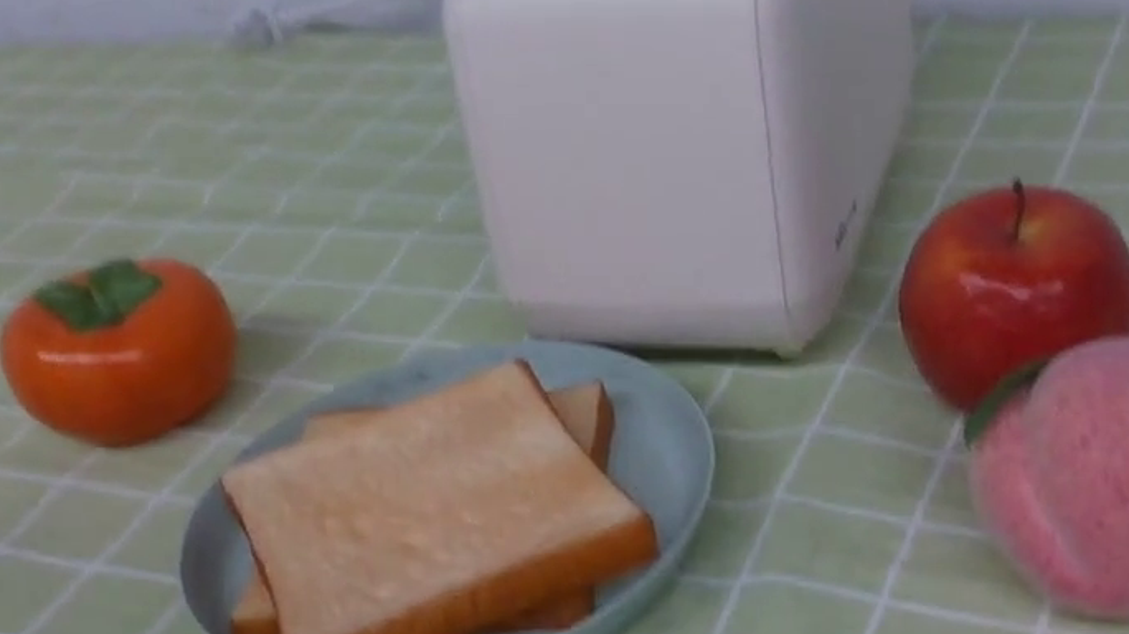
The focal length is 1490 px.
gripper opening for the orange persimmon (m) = 0.09
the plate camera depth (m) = 0.55
